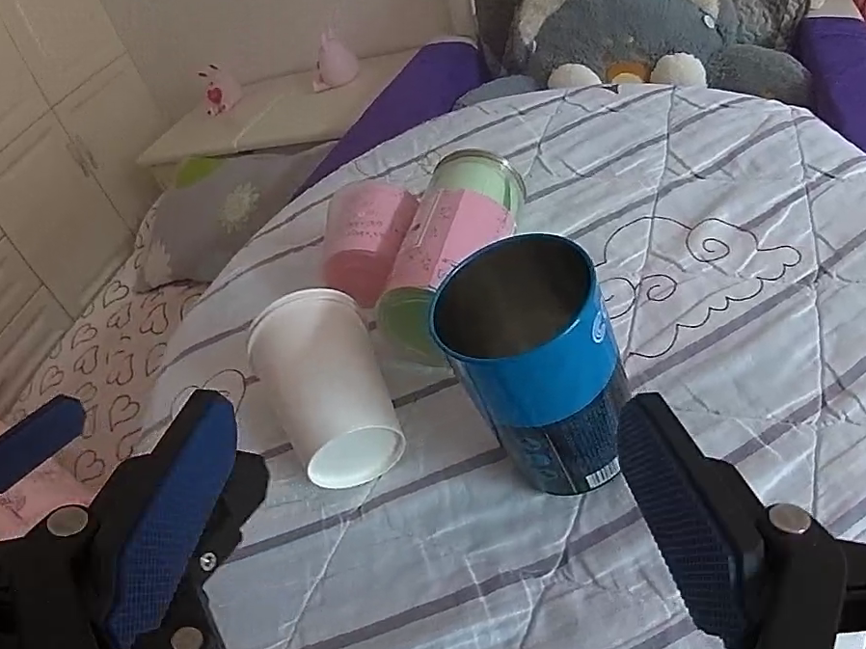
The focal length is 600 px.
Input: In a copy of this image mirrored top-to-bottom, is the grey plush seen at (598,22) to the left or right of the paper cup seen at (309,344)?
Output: right
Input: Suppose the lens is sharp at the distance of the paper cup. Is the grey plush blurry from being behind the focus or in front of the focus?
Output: behind the focus
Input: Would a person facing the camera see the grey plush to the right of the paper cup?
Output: no
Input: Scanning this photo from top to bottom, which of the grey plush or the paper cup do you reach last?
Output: the paper cup
